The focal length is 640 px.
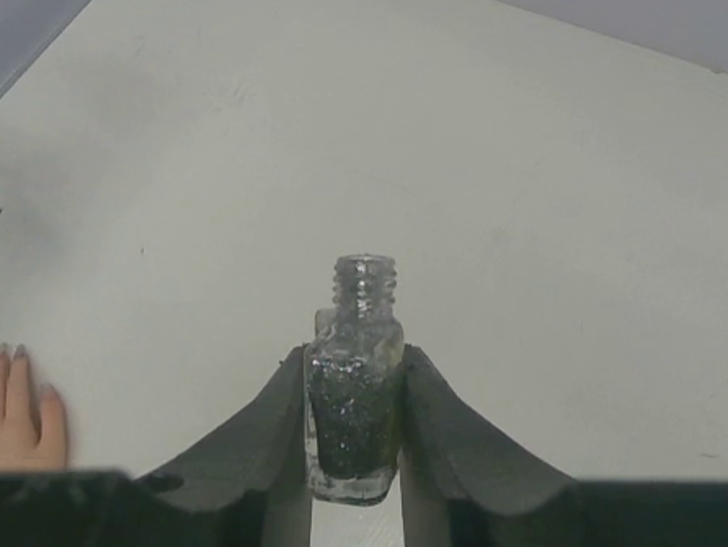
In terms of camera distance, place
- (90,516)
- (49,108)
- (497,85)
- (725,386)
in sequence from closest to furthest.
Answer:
(90,516), (725,386), (497,85), (49,108)

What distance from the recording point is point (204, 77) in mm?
708

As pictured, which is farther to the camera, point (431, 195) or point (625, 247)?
point (431, 195)

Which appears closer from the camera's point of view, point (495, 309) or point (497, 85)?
point (495, 309)

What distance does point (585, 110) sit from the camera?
24.60 inches

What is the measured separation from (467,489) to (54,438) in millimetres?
543

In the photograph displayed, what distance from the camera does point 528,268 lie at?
563mm

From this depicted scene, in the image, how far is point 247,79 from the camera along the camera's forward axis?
698 mm

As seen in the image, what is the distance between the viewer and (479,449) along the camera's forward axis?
8.6cm

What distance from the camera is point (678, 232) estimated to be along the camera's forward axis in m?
0.562

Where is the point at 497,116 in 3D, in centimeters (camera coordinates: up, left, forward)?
(15.6, -13.2, 63.4)

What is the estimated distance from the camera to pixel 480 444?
8.8 cm

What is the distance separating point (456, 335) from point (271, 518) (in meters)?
0.491

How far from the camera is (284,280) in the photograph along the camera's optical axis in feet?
1.929

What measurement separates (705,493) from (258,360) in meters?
0.540

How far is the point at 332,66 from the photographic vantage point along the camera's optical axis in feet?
2.264

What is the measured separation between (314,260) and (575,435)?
0.892 feet

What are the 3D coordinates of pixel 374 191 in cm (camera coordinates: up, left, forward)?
(7.9, -1.0, 61.6)

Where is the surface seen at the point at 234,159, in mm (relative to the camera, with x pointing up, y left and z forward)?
(117, 133, 654)

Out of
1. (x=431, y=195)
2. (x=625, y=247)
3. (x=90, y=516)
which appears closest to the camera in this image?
(x=90, y=516)

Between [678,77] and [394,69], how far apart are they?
0.284 meters

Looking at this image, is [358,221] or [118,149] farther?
[118,149]

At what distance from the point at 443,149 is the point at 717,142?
0.256 m
